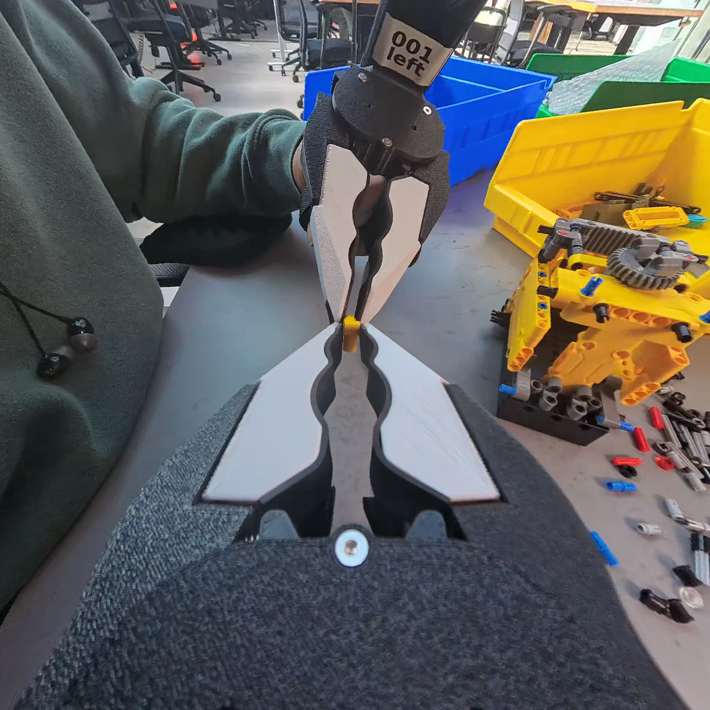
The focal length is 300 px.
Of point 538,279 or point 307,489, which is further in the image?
point 538,279

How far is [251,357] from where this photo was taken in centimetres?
23.5

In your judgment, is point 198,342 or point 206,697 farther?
point 198,342

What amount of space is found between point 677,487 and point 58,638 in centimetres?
33.7

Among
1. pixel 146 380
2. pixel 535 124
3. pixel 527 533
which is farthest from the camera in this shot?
pixel 535 124

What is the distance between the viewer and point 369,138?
0.566 ft

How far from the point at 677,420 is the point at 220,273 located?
387mm

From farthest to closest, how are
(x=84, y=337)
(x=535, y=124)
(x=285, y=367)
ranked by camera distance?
1. (x=535, y=124)
2. (x=84, y=337)
3. (x=285, y=367)

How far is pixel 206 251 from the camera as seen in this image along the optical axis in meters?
0.29

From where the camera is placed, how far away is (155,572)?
5.2 cm

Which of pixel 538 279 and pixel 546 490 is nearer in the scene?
pixel 546 490

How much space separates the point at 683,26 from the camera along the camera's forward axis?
323.7 centimetres

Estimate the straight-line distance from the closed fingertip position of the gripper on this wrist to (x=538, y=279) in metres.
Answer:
0.13

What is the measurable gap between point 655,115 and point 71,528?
649 millimetres

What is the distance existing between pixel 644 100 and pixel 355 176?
0.57 meters

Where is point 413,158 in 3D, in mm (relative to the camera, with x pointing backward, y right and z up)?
(-179, 35, 118)

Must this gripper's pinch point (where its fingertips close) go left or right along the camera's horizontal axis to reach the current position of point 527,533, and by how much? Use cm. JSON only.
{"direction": "right", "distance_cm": 3.3}

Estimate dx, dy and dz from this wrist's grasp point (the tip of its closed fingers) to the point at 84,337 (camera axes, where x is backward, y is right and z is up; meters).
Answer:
(-0.022, -0.158, -0.004)

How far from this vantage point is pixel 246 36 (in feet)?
15.26

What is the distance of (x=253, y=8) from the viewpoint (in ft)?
15.06

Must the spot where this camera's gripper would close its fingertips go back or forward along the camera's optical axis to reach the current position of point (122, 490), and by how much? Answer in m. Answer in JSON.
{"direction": "forward", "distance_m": 0.021}

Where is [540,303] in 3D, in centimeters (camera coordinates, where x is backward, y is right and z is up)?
(-17.4, 10.8, 3.0)

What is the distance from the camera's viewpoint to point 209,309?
0.27 meters

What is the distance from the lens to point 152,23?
8.551ft

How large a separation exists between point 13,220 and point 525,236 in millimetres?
379

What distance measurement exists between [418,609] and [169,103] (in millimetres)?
411

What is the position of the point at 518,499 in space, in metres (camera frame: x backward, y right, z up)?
(-0.063, 0.035, -0.031)
